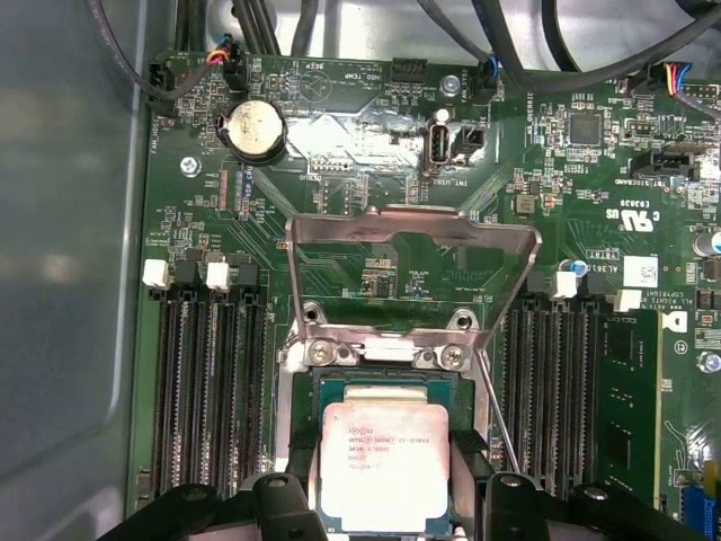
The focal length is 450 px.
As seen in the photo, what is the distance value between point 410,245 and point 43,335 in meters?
0.116

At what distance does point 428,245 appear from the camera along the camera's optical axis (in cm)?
16.5

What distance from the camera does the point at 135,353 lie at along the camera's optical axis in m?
0.159

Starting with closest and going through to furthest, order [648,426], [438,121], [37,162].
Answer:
1. [37,162]
2. [648,426]
3. [438,121]

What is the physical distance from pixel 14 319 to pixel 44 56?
0.066 m

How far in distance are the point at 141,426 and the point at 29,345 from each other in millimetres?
60

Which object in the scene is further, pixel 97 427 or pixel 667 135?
pixel 667 135

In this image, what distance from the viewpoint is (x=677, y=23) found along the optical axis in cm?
18.5

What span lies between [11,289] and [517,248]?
0.154 meters

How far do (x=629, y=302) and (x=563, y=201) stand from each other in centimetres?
4.4

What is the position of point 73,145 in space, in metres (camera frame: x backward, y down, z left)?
(-0.124, -0.037, 0.081)

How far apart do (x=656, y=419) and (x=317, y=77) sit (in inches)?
6.33

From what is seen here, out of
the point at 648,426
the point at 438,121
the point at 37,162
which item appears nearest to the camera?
the point at 37,162

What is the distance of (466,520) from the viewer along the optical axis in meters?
0.118

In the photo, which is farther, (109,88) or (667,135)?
(667,135)

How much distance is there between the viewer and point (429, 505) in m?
0.149

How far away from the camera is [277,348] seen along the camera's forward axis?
6.33 inches

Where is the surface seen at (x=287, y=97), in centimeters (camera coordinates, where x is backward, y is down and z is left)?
(-16.6, -6.7, 2.7)

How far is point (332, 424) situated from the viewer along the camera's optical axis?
150 mm

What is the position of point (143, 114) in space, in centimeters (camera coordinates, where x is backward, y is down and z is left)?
(-16.1, -5.9, 7.9)

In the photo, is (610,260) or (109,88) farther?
(610,260)

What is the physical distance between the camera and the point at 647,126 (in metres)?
0.169

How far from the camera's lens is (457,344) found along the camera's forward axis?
6.30 inches
